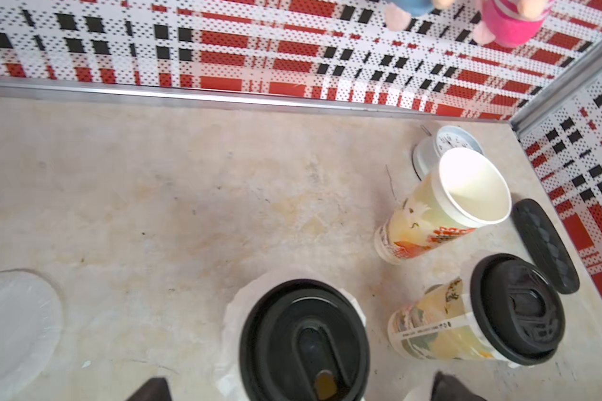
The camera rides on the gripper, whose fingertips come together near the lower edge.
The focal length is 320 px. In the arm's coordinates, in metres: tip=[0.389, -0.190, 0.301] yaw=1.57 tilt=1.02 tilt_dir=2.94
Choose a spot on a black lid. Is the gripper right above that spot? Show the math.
Black lid: at (306, 364)
Spot straight below the gripper: (242, 400)
Gap right in the image ≈ 0.035 m
Gap up in the image ≈ 0.018 m
Image right, in the arm's axes = (cos(yaw), sin(yaw)) = (cos(1.57), sin(1.57)) = (0.001, 1.000)
Image up, in the arm's axes = (-sin(yaw), cos(yaw)) = (-1.000, 0.001)
Move = gap right × image right + gap up × image up = 0.035 × (0.001, 1.000) + 0.018 × (-1.000, 0.001) = (-0.018, 0.035) m
New position = tip + move = (0.389, -0.190) + (-0.018, 0.035) = (0.371, -0.155) m
Length of the move = √((-0.018)² + 0.035²) = 0.039 m
Lined up (within 0.02 m)? 0.039 ≥ 0.02, so no
